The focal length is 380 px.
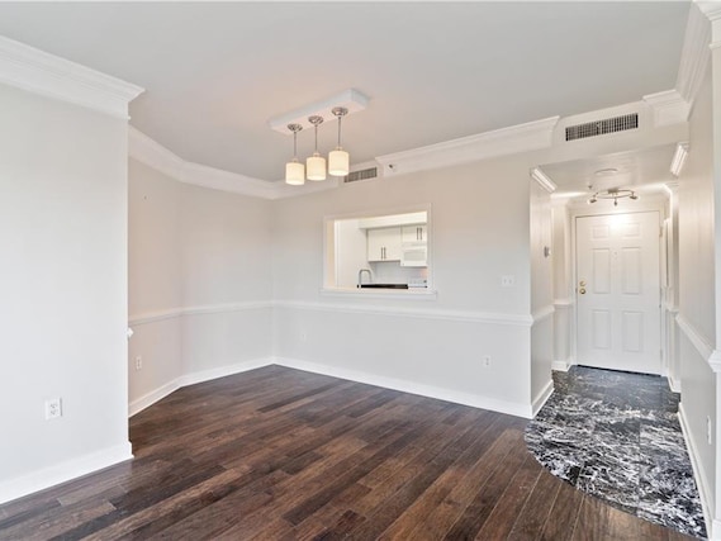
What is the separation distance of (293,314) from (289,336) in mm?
308

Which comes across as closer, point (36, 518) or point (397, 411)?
point (36, 518)

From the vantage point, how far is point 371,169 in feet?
14.8

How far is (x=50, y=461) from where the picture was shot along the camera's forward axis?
8.05ft

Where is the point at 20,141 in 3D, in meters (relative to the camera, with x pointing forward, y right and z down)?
(2.36, -2.01, -0.77)

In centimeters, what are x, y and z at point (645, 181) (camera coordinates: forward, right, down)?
(385, 296, -92)

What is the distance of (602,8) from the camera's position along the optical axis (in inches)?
72.9

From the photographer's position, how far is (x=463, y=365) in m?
3.83

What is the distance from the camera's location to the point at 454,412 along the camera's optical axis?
3.59 meters

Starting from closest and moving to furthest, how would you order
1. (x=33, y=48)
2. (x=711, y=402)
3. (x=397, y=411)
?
(x=711, y=402) → (x=33, y=48) → (x=397, y=411)

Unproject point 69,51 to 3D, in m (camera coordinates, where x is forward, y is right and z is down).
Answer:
(2.31, -1.70, -1.28)

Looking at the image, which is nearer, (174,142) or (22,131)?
(22,131)

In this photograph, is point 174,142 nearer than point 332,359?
Yes

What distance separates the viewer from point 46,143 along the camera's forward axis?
245 centimetres

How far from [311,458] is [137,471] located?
1.14 metres

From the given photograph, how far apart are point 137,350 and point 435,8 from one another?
3.72 m

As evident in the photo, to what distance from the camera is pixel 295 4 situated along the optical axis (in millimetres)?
1858

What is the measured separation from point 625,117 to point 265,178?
404 cm

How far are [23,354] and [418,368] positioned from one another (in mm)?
3238

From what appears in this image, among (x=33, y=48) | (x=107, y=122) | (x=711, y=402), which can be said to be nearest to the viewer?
(x=711, y=402)

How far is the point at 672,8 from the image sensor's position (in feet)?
6.02

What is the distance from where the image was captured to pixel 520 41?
212 centimetres

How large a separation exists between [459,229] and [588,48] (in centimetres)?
193
